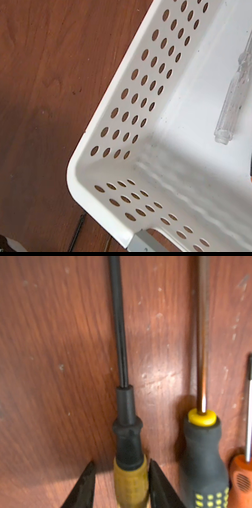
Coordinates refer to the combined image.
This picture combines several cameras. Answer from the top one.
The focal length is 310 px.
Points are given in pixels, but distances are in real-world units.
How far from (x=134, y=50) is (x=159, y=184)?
0.116 metres

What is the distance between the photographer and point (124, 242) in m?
0.194

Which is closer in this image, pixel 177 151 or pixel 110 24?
pixel 177 151

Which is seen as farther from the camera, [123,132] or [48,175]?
[48,175]

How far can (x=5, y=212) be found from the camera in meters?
0.357

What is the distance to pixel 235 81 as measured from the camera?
24.7 centimetres

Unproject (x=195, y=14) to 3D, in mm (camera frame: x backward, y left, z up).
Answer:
(-244, -57, 85)

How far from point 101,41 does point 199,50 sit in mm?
106

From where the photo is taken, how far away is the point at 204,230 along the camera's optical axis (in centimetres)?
24.5

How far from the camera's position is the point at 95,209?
205 mm

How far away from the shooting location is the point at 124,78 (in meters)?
0.218

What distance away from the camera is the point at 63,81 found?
34.1cm

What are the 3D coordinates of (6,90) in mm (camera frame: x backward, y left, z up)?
(-379, 136, 39)

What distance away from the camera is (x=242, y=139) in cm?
24.5

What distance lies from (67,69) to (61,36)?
38 millimetres

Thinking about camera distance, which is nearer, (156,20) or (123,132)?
(156,20)
